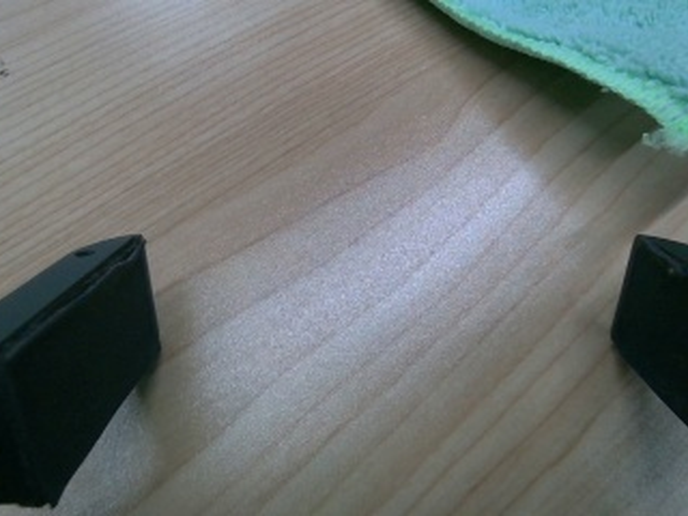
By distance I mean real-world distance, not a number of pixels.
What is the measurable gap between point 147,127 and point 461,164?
0.259 ft

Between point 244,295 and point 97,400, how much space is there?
37 mm

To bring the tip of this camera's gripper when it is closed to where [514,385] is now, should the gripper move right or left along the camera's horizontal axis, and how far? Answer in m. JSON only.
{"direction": "right", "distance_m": 0.022}

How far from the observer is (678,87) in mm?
102

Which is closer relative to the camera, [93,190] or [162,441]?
[162,441]

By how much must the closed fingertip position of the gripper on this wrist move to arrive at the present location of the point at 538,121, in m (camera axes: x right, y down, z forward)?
(0.037, -0.037, 0.006)

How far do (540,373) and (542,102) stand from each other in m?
0.07

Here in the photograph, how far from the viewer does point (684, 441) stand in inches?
3.47

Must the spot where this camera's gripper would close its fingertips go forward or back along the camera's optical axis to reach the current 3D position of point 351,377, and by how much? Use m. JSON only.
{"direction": "back", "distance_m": 0.017}

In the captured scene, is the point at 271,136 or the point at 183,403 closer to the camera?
the point at 183,403

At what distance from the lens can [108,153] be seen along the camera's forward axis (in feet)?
0.38

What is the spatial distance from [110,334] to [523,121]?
0.342 ft

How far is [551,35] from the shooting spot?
4.68 inches

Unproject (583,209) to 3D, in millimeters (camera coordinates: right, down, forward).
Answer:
(56, -11, 108)

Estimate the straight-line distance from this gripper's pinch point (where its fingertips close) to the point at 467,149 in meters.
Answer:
0.03

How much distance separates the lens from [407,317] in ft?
0.32

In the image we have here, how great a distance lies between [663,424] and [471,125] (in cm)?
7.8

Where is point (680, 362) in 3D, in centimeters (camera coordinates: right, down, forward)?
(5.3, 1.6, 7.1)

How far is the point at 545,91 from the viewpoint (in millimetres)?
121

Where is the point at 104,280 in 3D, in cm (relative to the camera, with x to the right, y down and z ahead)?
(-3.6, 0.3, 7.0)

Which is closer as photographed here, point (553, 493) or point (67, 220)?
point (553, 493)

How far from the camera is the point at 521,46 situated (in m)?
0.12

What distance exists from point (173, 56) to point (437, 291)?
0.10 m

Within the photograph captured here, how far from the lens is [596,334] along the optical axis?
0.10 meters

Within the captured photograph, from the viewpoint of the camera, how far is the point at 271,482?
0.285ft
